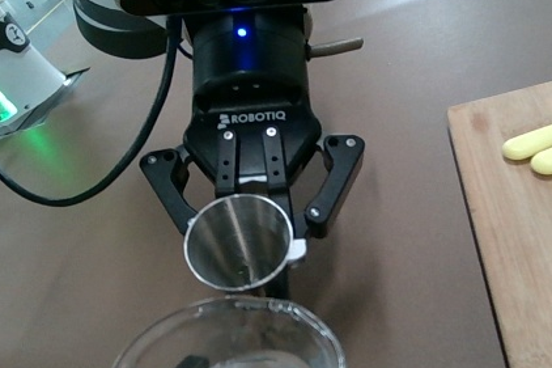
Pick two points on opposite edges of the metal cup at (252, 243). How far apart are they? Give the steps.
True size ≈ 4.9 cm
Endpoints: (183, 243), (292, 243)
Size in the image = 292 − 183 = 109 px
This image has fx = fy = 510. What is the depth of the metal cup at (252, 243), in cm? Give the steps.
Depth = focal length × true size ÷ size in the image = 510 × 4.9 ÷ 109 = 22.9 cm
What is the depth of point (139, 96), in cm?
76.3
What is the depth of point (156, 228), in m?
0.489
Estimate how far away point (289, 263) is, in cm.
23.3
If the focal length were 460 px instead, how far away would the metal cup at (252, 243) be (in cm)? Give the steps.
Depth = focal length × true size ÷ size in the image = 460 × 4.9 ÷ 109 = 20.7 cm
